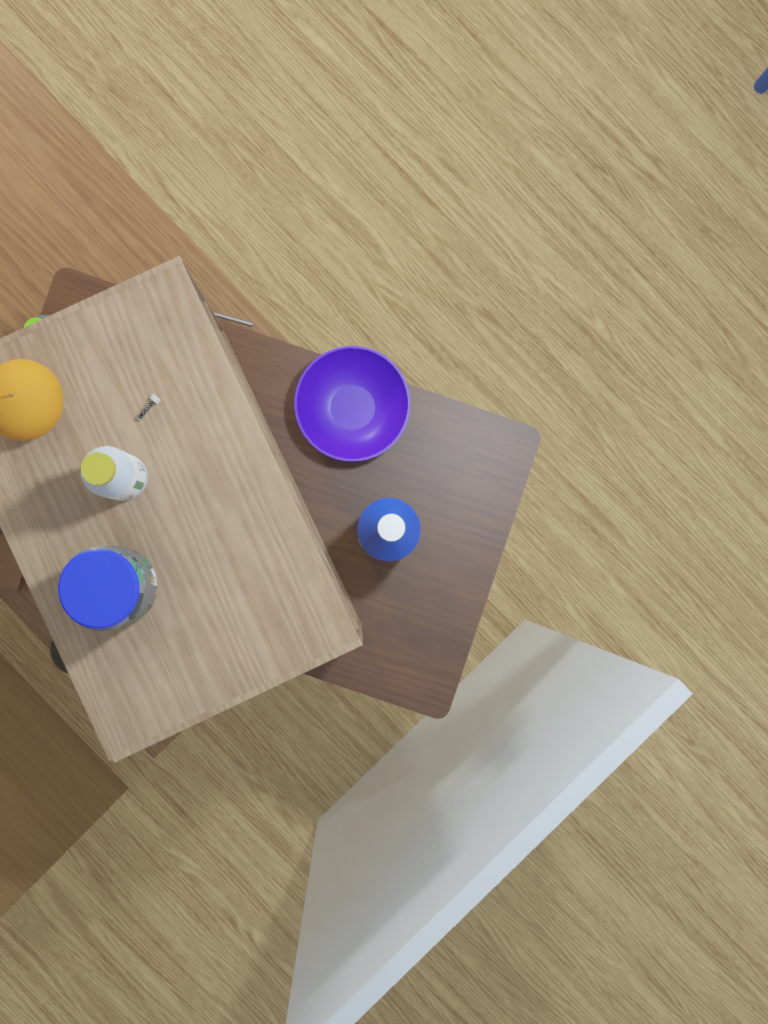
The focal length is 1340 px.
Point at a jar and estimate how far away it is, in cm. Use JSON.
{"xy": [107, 587], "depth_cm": 125.3}
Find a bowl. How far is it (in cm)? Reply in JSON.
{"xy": [352, 403], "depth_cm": 179.4}
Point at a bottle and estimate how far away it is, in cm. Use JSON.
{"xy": [389, 529], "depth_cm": 149.2}
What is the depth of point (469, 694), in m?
2.28
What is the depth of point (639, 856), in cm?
248.7
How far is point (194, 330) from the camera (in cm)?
137.2
